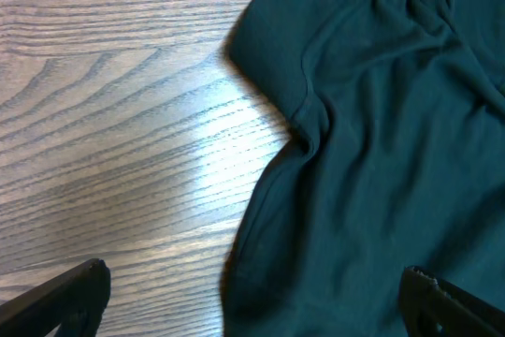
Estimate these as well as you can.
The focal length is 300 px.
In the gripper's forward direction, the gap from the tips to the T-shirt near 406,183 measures 13.7 cm.
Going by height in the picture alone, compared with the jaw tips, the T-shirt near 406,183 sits higher.
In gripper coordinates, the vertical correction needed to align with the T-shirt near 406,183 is 4.1 cm down.
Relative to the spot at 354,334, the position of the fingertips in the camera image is higher.
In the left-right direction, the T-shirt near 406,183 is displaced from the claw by 11.8 cm right.
